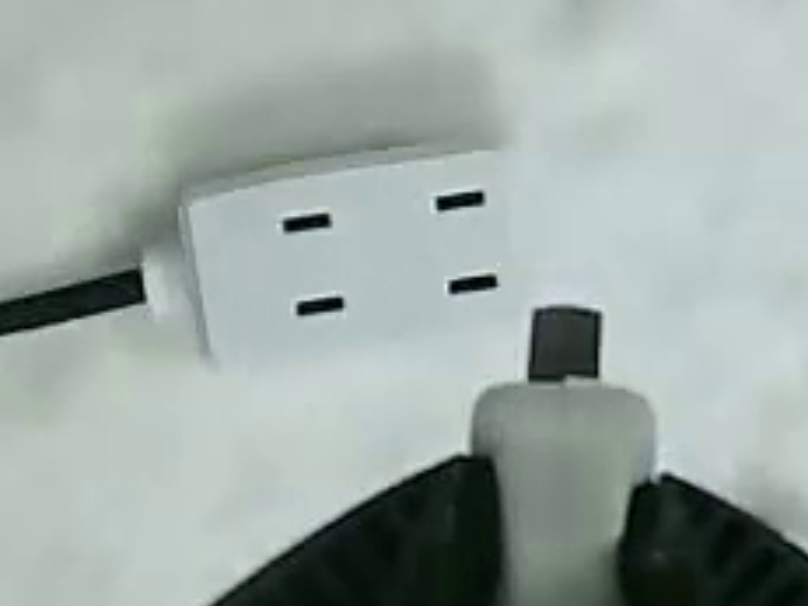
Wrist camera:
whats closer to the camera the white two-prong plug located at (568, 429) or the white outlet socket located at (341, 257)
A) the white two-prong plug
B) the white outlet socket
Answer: A
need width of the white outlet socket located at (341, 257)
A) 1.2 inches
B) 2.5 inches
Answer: A
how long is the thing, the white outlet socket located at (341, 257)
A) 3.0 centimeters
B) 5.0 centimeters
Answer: B
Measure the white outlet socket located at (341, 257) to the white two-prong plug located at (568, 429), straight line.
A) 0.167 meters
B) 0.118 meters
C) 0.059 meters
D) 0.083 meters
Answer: B
